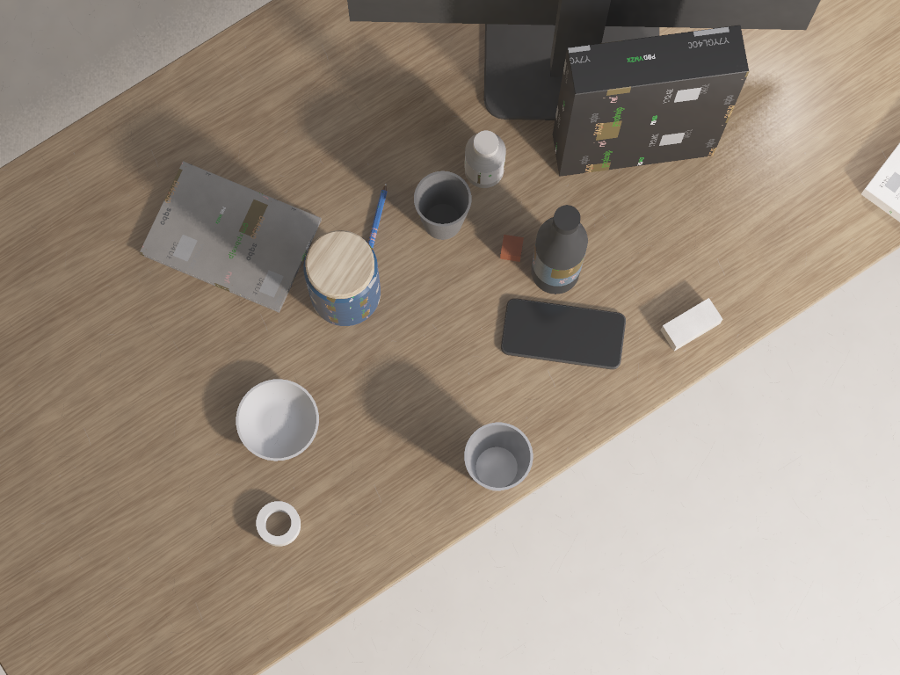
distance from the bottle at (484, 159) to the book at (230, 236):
0.33 m
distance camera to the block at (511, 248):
2.41 m
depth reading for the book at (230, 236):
2.43 m
